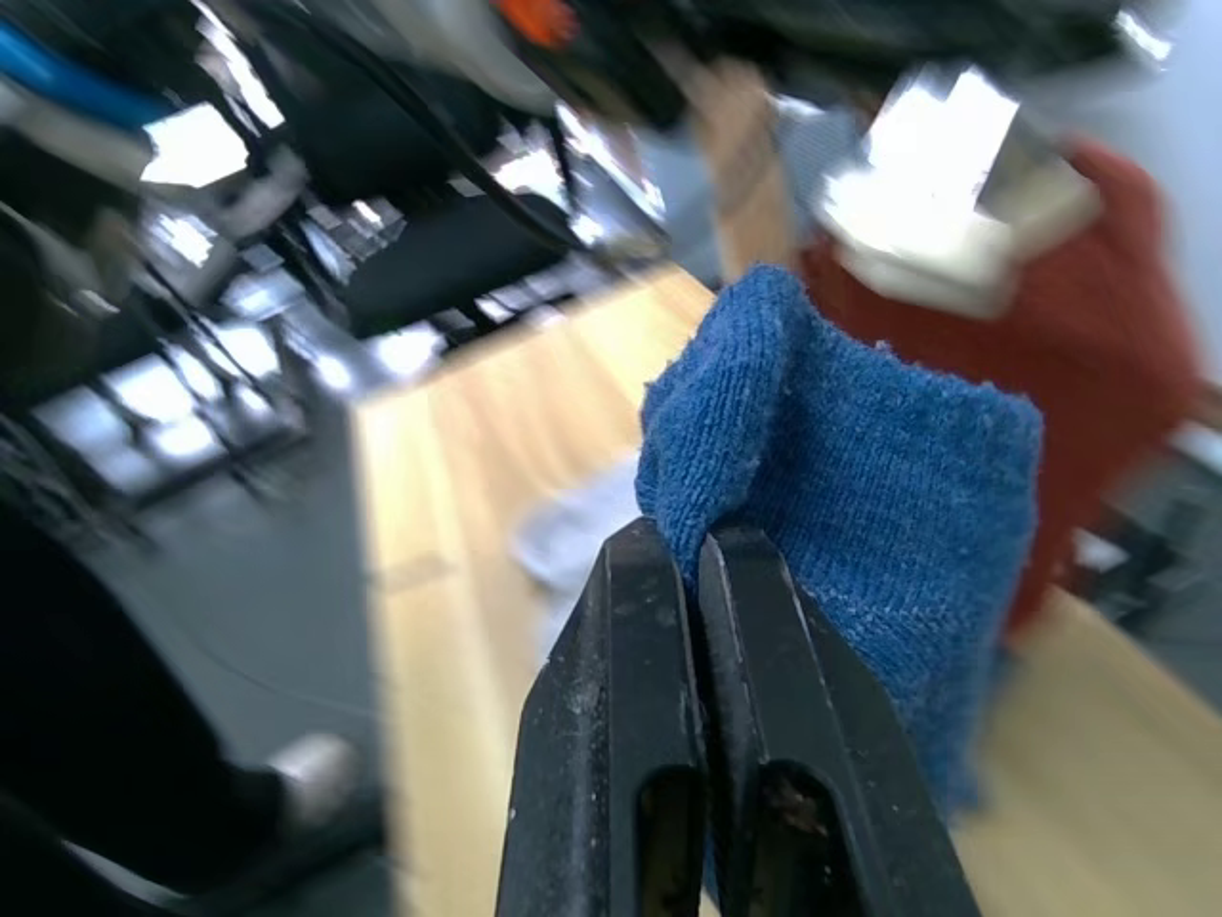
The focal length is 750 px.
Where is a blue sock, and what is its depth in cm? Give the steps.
Pixel: (884, 472)
Edge pixels: (691, 341), (1001, 619)
Span in pixels = sqrt((1001 - 691)^2 + (619 - 341)^2) = 416 px
Actual span ≈ 6.2 cm
Depth = focal length * actual span / span in pixels = 750 * 6.2 / 416 = 11.2 cm
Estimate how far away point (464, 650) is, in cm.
37.5
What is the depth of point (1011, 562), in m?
0.110
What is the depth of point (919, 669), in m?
0.105
